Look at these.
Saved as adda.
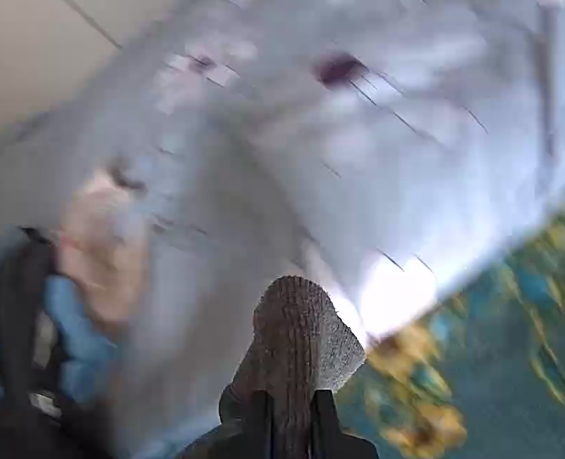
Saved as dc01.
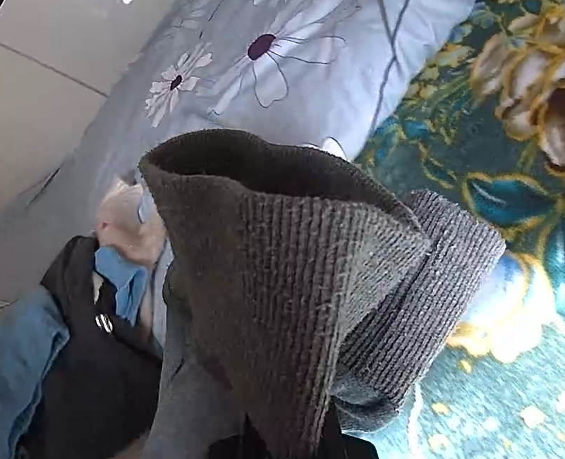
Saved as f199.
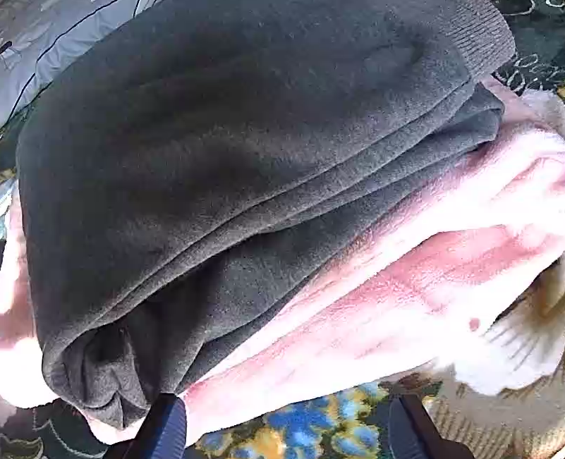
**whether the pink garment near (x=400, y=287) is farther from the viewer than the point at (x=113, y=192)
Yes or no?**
Yes.

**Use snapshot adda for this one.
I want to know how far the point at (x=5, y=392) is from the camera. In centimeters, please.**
24.7cm.

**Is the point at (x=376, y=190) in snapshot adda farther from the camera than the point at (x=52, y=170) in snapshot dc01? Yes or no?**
No.

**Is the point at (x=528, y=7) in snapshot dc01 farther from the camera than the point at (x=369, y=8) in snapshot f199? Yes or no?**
Yes.

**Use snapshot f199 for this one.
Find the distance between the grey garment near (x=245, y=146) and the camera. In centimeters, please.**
14.7cm.

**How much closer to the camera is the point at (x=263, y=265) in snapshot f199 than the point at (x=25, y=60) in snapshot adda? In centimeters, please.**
103.0cm.

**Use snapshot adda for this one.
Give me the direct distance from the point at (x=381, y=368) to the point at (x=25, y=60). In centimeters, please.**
149.6cm.

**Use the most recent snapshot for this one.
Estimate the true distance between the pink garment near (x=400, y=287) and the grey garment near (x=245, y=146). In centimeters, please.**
10.1cm.

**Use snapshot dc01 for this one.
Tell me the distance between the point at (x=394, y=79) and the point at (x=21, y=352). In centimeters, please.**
43.4cm.

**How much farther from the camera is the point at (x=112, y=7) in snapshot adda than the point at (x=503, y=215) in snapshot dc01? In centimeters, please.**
97.6cm.

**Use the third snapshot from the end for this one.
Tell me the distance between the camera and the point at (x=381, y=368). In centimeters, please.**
22.7cm.

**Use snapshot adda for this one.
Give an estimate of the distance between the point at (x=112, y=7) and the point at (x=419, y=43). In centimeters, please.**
127.8cm.

